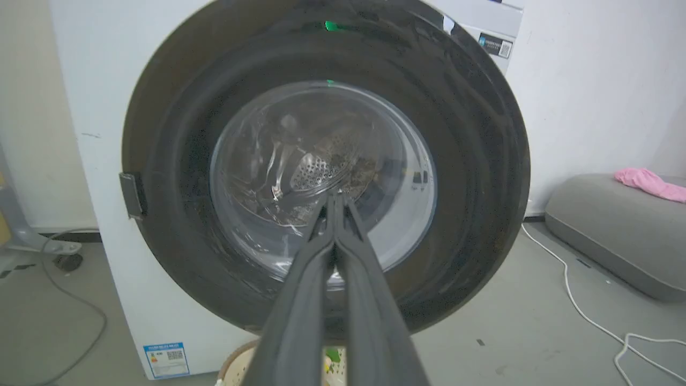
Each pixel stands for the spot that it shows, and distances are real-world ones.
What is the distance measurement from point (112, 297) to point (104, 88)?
0.711 meters

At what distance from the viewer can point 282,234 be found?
0.480 m

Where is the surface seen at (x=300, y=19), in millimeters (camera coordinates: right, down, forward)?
(-43, -179, 276)

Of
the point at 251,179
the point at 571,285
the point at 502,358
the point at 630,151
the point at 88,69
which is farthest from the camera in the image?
the point at 630,151

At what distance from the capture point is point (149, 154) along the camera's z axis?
1.037 ft

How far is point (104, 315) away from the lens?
669 mm

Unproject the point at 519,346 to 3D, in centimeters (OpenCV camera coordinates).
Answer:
(51.9, 46.6, 73.8)

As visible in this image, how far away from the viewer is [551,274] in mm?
1058

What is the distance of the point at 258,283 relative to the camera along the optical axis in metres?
0.441

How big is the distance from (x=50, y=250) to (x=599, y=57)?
2213mm

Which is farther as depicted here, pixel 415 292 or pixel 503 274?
pixel 503 274

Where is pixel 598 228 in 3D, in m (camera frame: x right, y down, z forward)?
(1.178, 0.191, 1.149)

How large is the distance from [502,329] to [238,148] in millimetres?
911

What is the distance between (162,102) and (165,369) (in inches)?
21.32

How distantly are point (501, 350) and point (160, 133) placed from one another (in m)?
0.949

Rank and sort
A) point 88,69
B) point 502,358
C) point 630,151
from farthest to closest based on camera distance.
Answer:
1. point 630,151
2. point 502,358
3. point 88,69

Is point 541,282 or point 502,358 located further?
point 541,282

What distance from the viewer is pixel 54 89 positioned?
0.693 meters

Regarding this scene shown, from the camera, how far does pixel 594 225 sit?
1166 millimetres

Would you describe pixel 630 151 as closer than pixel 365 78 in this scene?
No

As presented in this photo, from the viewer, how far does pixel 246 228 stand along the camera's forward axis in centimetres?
44.7

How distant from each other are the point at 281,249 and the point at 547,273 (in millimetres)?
1156

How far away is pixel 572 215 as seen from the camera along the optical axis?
1.269m
